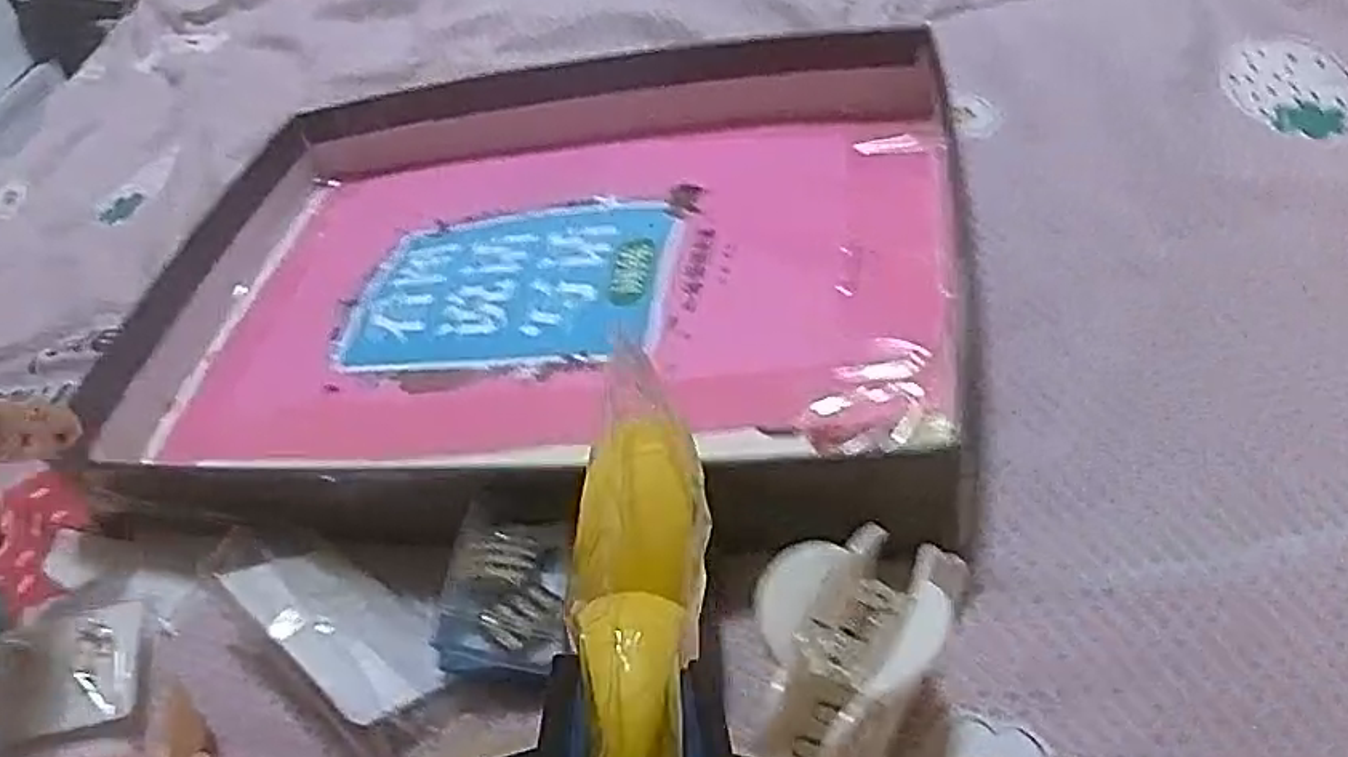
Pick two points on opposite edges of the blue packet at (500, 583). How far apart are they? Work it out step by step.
Physical span ~ 4.0 cm
Endpoints: (496, 680), (504, 524)
Span in the image = sqrt((504 - 496)**2 + (680 - 524)**2) = 156 px
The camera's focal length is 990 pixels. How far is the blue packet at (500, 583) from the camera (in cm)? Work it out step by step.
Distance from the camera = focal length * physical span / span in the image = 990 * 4.0 / 156 = 25.4 cm
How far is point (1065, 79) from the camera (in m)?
0.353
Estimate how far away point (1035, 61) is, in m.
0.368
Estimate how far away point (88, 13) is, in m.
1.506
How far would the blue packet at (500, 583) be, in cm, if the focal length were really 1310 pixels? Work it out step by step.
Distance from the camera = focal length * physical span / span in the image = 1310 * 4.0 / 156 = 33.6 cm
